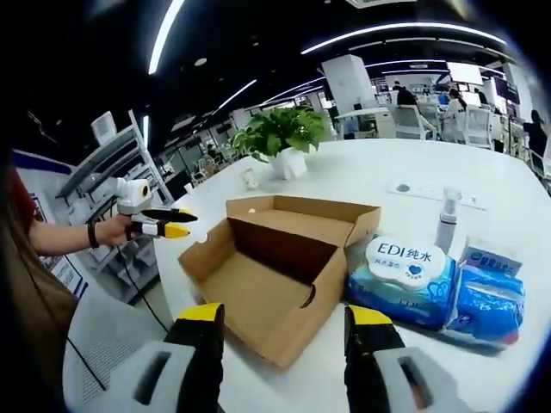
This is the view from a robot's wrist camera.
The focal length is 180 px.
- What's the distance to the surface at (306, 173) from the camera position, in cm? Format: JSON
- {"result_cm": 73.0}
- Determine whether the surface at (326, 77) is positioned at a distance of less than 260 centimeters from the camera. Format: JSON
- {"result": false}
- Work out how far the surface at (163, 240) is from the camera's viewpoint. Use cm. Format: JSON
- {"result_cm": 71.2}
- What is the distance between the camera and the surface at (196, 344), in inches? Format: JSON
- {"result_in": 2.4}
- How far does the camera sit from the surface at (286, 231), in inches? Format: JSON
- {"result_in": 10.8}
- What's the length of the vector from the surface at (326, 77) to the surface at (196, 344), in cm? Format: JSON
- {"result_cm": 584.3}
